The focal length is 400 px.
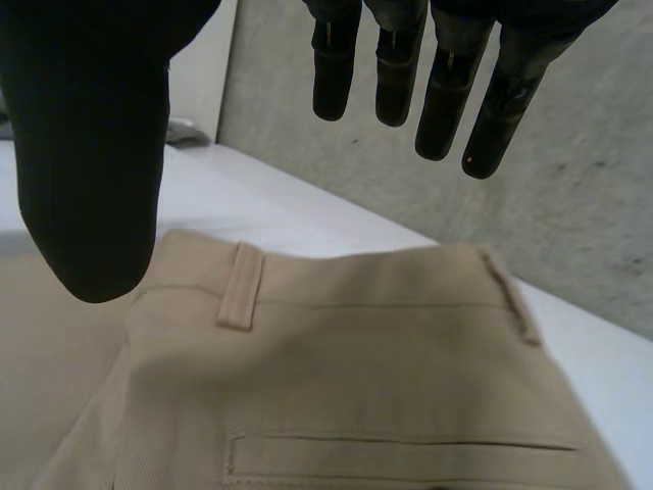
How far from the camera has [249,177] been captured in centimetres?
67.0

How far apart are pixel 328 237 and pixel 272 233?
70 mm

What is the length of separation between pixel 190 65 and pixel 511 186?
2.109ft

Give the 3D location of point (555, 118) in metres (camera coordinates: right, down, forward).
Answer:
(0.283, -0.150, 0.486)

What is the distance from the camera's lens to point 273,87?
2.558 feet

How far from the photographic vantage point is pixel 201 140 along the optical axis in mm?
829

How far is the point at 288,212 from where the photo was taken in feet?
1.738

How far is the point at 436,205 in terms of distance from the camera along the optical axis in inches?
23.50

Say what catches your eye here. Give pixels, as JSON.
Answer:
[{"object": "trousers", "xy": [388, 369]}]

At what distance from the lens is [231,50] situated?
0.841 meters

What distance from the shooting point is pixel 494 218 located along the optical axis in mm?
546

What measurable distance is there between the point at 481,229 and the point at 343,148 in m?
0.268

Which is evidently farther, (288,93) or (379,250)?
(288,93)

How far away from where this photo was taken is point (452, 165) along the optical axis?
574 millimetres

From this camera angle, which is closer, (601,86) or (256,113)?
(601,86)

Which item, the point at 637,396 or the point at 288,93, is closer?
the point at 637,396

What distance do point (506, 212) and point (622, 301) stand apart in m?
0.167

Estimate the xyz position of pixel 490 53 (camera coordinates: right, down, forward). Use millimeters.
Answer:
(219, -247, 523)
